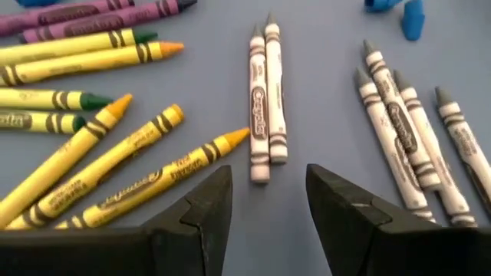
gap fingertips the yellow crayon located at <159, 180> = 5 cm
